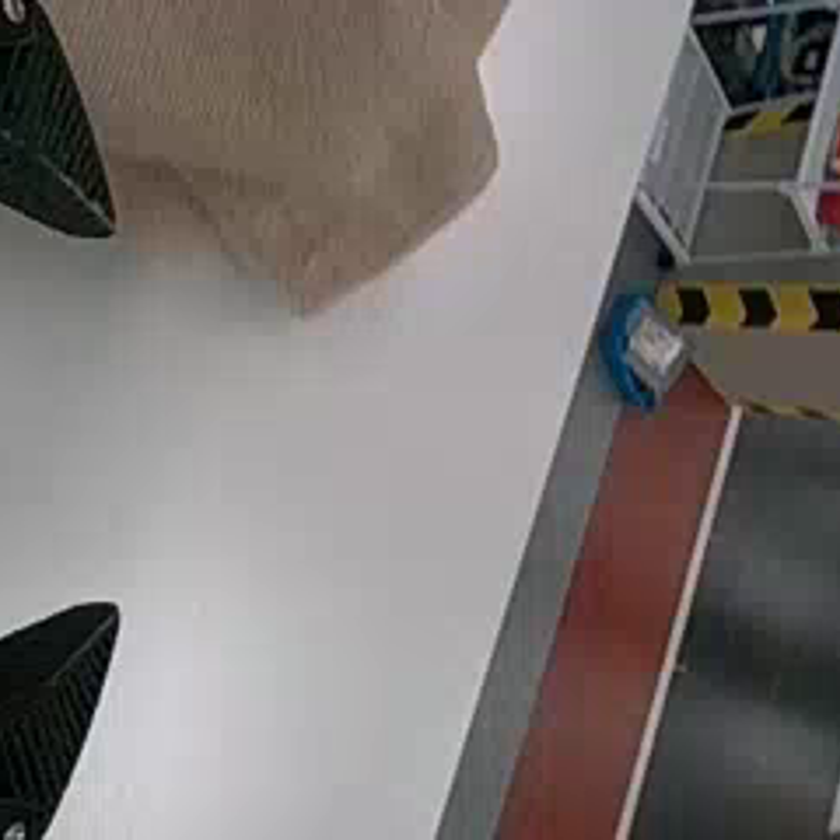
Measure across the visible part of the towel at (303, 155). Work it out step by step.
Real size ≈ 15.1 cm
Opposite edges: (113, 155), (495, 155)
Size in the image = 495 - 113 = 382 px
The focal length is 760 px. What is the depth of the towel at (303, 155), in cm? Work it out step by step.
Distance from the camera = focal length × real size / size in the image = 760 × 15.1 / 382 = 30.0 cm
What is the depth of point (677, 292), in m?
2.31
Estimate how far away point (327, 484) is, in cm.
36.2
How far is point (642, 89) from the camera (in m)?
0.54
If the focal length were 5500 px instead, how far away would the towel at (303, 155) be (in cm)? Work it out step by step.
Distance from the camera = focal length × real size / size in the image = 5500 × 15.1 / 382 = 217.4 cm
